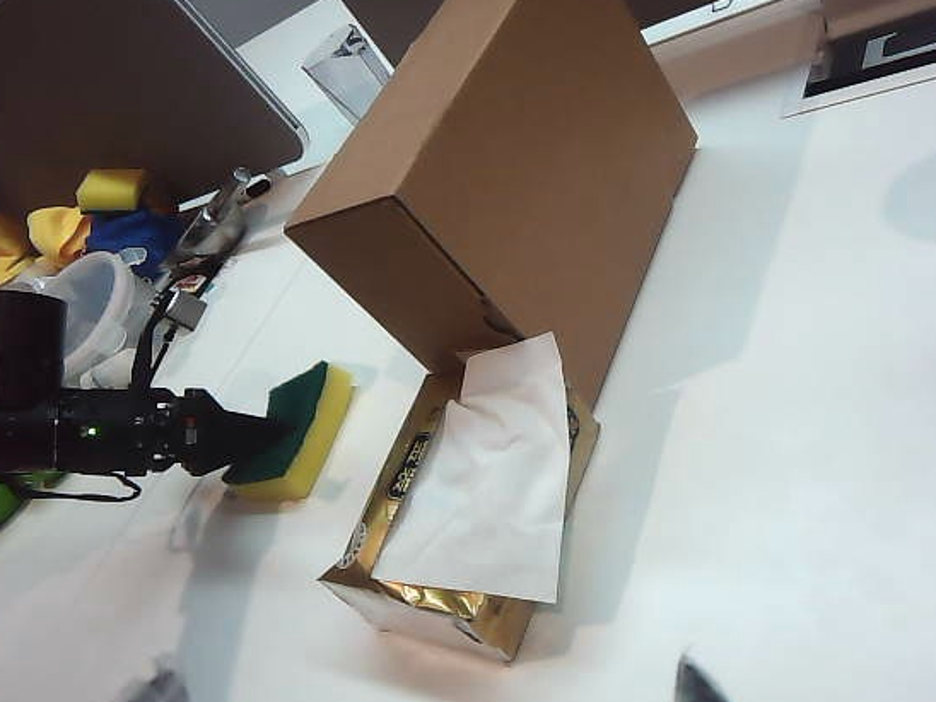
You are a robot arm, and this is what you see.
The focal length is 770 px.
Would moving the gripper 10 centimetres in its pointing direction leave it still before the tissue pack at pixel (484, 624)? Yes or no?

yes

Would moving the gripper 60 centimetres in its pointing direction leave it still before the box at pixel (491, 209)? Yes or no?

no

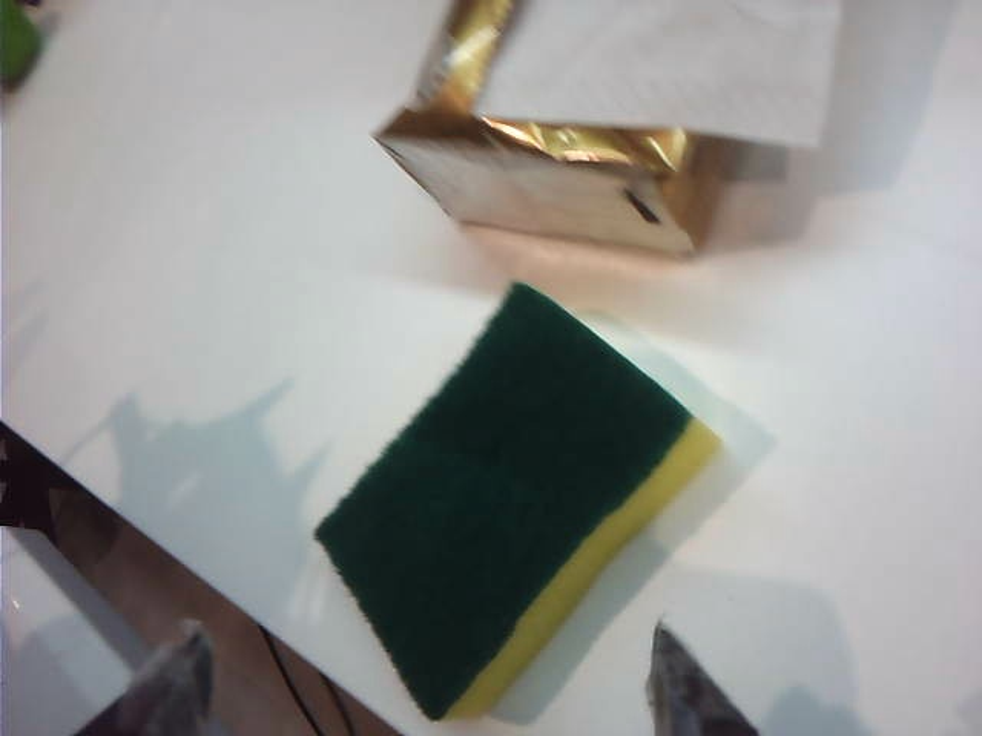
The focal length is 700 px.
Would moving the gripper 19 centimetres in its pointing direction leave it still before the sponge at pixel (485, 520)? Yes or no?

no

